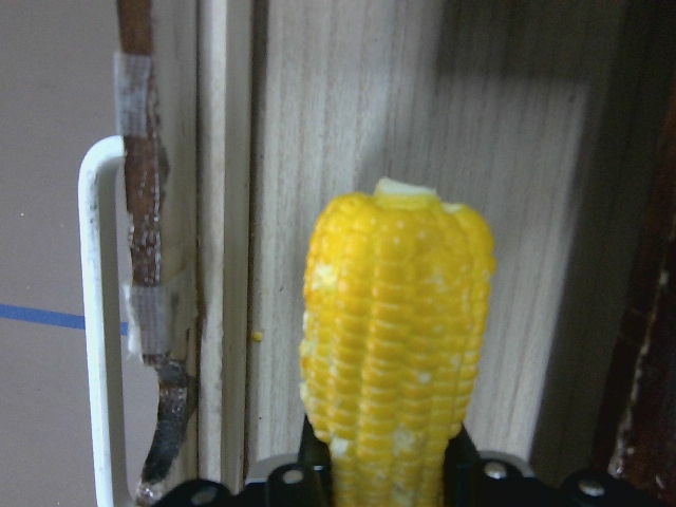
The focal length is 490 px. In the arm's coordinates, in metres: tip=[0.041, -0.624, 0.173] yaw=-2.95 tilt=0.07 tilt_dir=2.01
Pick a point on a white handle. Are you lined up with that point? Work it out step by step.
White handle: pixel (104, 158)
Going straight down, the gripper lands at: (367, 360)
Error right in the image ≈ -0.092 m
Error up in the image ≈ 0.089 m
Image right, in the arm's axes = (cos(yaw), sin(yaw)) = (cos(-2.95), sin(-2.95)) = (-0.982, -0.190)
Image up, in the arm's axes = (-sin(yaw), cos(yaw)) = (0.190, -0.982)
Move = error right × image right + error up × image up = -0.092 × (-0.982, -0.190) + 0.089 × (0.190, -0.982) = (0.107, -0.070) m
Goal = tip + move = (0.041, -0.624) + (0.107, -0.070) = (0.148, -0.694) m
Length of the move = √(0.107² + (-0.070)²) = 0.128 m
Lined up (within 0.02 m)? 0.128 ≥ 0.02, so no
